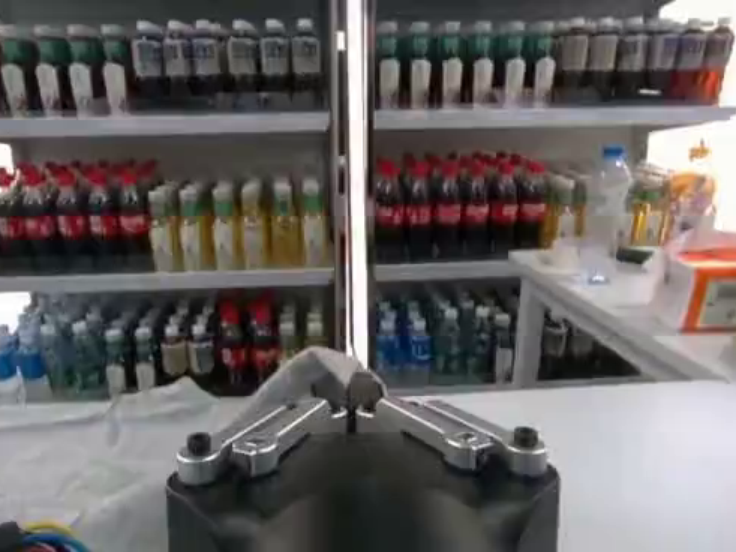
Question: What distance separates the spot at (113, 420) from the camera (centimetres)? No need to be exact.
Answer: 42 centimetres.

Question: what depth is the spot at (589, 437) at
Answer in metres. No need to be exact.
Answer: 0.42 metres.

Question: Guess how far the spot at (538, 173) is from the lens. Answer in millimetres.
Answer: 1220 millimetres.

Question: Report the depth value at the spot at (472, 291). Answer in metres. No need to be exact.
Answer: 1.43 metres.

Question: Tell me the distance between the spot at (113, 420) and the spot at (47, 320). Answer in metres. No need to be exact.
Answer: 1.04 metres.

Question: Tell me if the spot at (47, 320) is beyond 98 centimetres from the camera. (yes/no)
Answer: Yes.

